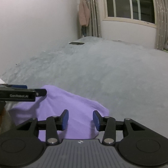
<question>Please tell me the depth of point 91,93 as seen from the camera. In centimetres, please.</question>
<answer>about 28.4 cm</answer>
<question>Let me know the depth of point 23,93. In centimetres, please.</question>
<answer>about 14.4 cm</answer>
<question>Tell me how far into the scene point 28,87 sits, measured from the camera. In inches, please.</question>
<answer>about 12.8 in</answer>
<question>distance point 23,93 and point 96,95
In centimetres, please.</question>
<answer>about 19.4 cm</answer>
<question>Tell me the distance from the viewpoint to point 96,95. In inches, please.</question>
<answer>about 10.8 in</answer>
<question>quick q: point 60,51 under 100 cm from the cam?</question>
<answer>yes</answer>
